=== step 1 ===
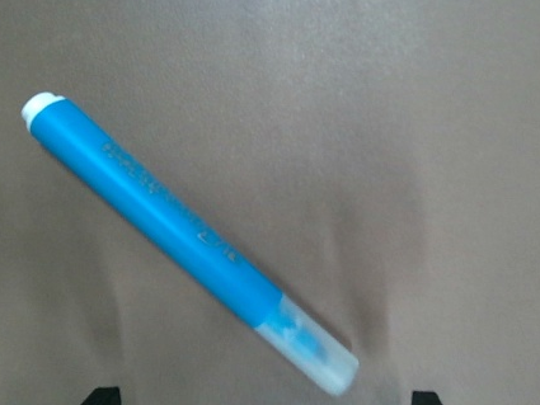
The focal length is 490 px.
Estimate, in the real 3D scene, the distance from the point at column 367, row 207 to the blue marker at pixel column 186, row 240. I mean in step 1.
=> I'd say 59 mm.
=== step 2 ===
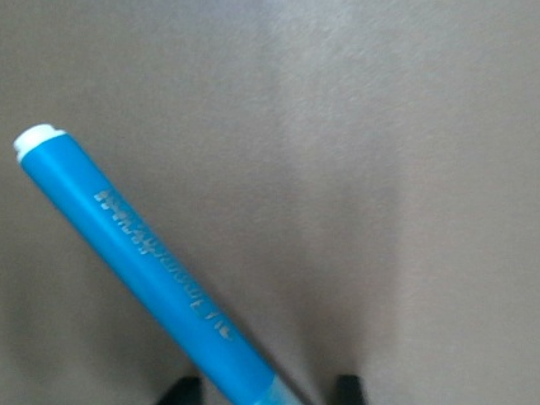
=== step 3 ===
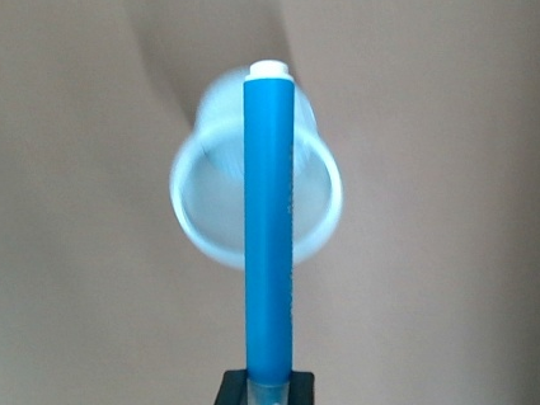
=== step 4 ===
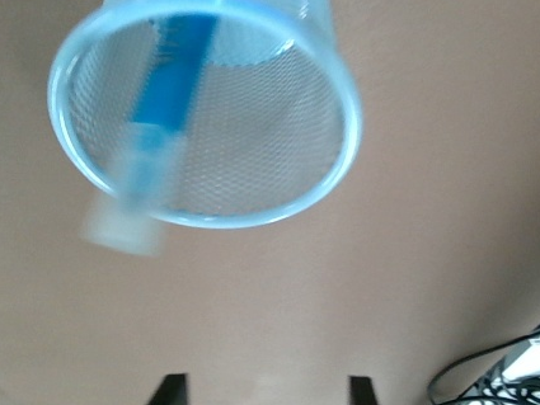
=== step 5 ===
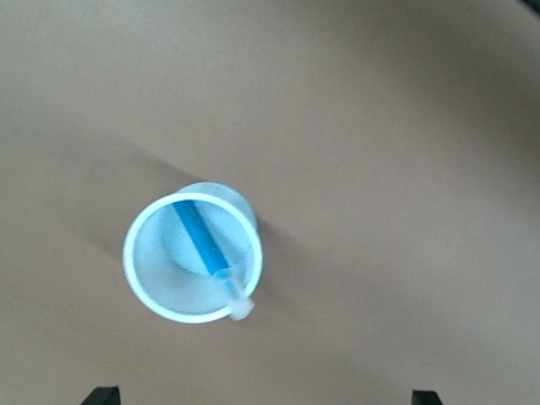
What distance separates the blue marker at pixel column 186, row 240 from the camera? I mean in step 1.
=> About 150 mm.
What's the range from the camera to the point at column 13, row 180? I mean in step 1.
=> Estimated at 162 mm.
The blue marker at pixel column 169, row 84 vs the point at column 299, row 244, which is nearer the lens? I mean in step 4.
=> The blue marker at pixel column 169, row 84, by the look of it.
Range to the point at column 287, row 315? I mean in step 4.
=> 448 mm from the camera.
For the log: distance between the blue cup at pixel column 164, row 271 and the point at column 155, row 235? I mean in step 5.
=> Around 29 mm, point to point.
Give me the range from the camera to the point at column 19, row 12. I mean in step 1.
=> 158 mm or so.
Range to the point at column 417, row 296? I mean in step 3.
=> Close to 423 mm.
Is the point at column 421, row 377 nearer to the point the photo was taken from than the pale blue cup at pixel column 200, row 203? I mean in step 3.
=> no
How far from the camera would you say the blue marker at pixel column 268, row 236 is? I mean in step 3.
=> Approximately 137 mm.
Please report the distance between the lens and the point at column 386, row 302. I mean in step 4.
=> That's 428 mm.
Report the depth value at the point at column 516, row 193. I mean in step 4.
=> That's 311 mm.
